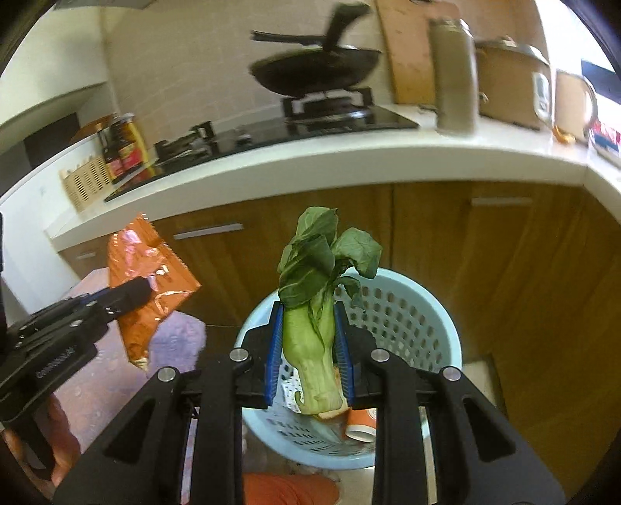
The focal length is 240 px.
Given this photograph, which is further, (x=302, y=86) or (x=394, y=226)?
(x=302, y=86)

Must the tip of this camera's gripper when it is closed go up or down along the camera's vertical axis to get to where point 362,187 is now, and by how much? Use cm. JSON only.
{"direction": "up", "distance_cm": 12.7}

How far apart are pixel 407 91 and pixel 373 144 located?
22.03 inches

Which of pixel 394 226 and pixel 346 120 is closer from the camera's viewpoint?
pixel 394 226

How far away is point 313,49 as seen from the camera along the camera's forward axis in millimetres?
307

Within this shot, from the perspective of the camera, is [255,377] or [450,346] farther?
[450,346]

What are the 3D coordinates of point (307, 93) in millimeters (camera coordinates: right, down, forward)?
(-4, -346, 436)

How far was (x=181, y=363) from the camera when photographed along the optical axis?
0.30 meters

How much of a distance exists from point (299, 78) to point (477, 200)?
0.40 m

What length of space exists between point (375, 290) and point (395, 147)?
7.92 inches

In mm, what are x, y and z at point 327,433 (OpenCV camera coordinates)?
(33, 327, 341)

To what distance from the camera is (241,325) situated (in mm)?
569

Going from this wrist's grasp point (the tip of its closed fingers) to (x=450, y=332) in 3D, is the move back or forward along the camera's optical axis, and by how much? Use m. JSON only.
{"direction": "forward", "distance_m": 0.102}

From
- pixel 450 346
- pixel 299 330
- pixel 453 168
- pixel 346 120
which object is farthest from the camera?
pixel 346 120

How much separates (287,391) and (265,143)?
403 millimetres

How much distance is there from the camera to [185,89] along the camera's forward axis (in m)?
0.67

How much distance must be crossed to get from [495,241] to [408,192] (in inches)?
8.51

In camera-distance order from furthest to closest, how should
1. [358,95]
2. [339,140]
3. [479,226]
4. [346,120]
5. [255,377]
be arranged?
[358,95]
[346,120]
[479,226]
[339,140]
[255,377]

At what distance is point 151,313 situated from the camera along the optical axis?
0.427 feet

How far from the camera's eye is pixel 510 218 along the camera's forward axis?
309 millimetres

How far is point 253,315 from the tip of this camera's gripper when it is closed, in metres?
0.20

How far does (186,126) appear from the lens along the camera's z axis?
77.4cm

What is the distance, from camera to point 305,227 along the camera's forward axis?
12.3cm

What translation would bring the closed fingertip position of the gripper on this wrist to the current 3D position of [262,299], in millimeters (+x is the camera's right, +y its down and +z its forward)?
(-101, 61, 360)

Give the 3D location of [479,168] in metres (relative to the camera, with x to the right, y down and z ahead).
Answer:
(0.233, -0.116, 0.251)

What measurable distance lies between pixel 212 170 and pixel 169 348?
26.9 centimetres

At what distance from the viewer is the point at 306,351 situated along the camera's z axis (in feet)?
0.34
